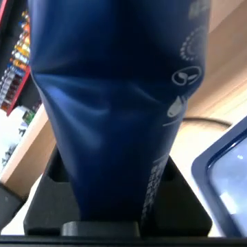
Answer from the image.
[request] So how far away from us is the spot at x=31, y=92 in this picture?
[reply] 2.31 m.
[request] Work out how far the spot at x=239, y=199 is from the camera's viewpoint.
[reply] 0.15 m.
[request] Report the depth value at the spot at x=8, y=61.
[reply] 2.07 m.
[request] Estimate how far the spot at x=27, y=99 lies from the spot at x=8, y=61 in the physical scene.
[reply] 0.47 m.
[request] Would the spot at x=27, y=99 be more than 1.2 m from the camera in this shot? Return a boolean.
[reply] True
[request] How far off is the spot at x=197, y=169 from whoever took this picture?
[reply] 0.18 m.
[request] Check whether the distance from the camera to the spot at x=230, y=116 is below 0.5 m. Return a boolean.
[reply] True
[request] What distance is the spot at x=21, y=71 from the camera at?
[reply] 2.13 m.
